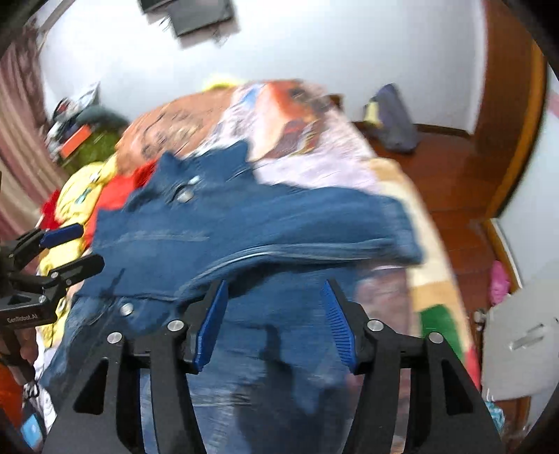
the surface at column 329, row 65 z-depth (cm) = 107
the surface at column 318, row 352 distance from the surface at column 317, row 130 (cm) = 50
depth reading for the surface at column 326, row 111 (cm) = 57
